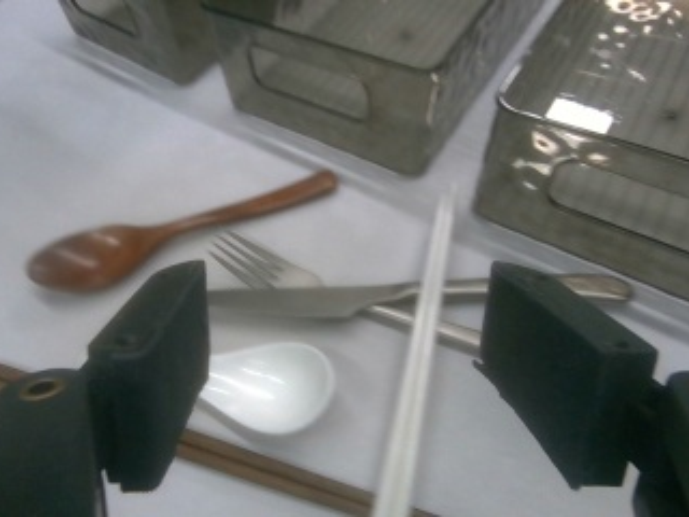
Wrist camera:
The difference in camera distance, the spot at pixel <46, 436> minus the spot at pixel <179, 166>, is -0.25 m.
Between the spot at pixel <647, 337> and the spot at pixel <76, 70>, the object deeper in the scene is the spot at pixel <76, 70>.
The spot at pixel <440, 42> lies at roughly 0.36 m from the camera.
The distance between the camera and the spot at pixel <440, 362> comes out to 0.23 m.
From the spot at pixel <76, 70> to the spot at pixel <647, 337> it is 0.44 m.
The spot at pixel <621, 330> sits 0.07 m from the camera.
